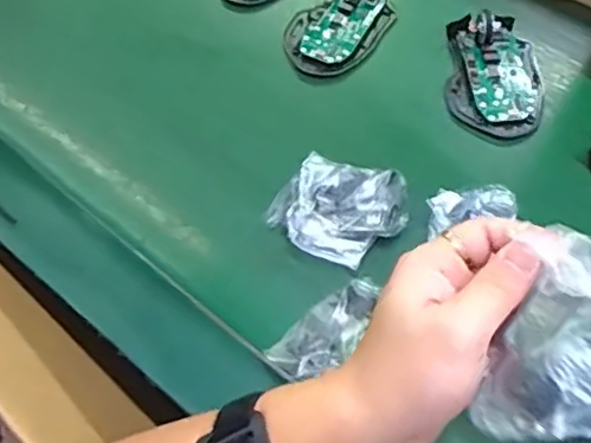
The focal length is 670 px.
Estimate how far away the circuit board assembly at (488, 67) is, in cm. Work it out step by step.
Edge pixels: (492, 11), (492, 138)
Actual size ≈ 9.9 cm
Size in the image = 138 - 11 = 127 px
Distance = focal length × actual size / size in the image = 670 × 9.9 / 127 = 52.2 cm
